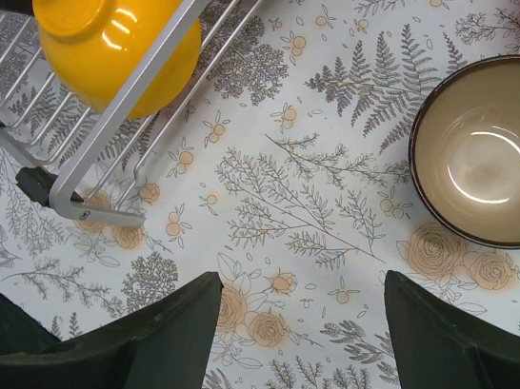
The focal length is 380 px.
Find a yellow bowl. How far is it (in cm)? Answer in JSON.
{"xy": [93, 40], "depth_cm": 22.6}
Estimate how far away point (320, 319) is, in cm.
28.6
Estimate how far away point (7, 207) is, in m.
0.345
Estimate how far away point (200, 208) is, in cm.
30.9
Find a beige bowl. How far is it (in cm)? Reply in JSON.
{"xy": [509, 154], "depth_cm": 25.9}
